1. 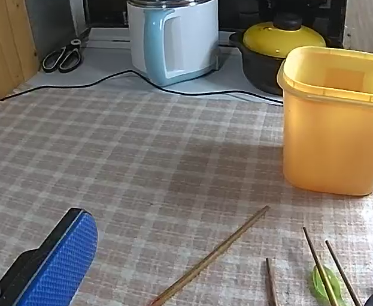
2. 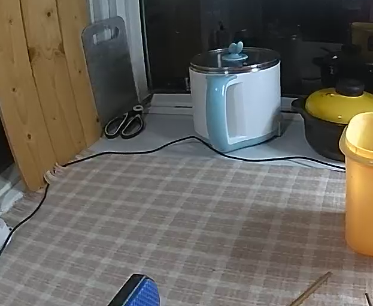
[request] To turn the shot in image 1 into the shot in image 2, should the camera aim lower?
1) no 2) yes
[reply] 1)
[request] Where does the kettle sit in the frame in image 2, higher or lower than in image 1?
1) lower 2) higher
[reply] 1)
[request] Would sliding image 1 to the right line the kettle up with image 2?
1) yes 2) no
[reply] 1)
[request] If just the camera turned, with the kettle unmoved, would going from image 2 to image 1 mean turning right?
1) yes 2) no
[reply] 1)
